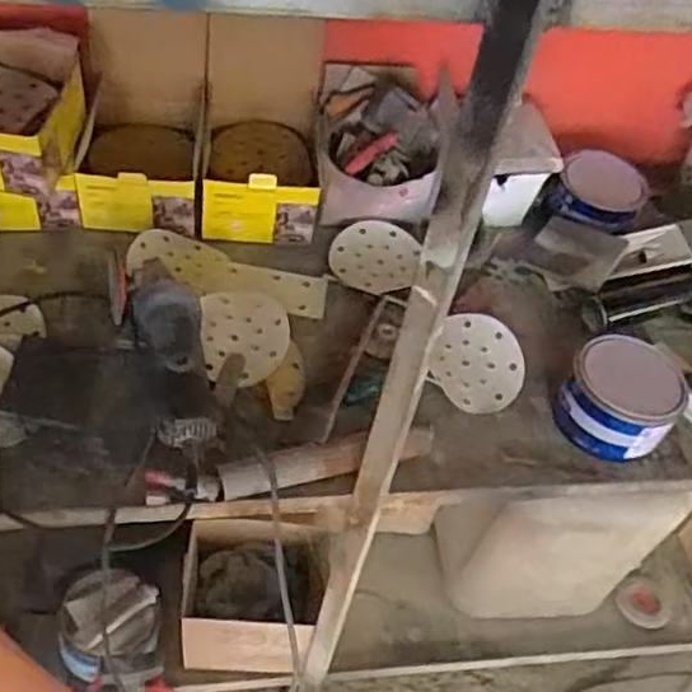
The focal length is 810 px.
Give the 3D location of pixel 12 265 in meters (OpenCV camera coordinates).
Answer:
(-0.452, -0.109, 1.068)

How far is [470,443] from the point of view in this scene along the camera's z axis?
0.992 m

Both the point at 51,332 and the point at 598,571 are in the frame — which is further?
the point at 598,571

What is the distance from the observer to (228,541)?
128.1 centimetres

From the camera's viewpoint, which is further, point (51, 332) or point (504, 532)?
point (504, 532)

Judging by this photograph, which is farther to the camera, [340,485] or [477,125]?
[340,485]

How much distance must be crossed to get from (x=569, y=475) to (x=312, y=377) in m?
0.322

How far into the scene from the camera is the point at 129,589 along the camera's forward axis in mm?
1241

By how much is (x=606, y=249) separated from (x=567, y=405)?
0.958 feet

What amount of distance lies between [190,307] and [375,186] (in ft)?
1.096

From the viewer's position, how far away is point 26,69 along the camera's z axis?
3.350 ft

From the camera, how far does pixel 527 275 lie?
1.178 m

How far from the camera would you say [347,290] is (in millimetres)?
1111

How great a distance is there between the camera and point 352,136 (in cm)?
114.2

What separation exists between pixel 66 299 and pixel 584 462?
67.1 cm

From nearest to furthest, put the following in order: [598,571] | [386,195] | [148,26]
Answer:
[148,26]
[386,195]
[598,571]

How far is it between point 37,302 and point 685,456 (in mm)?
845

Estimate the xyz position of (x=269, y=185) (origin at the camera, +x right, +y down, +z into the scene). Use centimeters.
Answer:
(-10.3, -21.4, 107.6)

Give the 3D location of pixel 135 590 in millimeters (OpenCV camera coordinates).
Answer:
(-329, 383, 1242)

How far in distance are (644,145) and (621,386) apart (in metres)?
0.581

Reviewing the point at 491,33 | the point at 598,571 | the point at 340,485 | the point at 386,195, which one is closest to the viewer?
the point at 491,33

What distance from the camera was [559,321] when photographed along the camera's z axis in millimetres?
1149

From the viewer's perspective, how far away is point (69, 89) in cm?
96.9
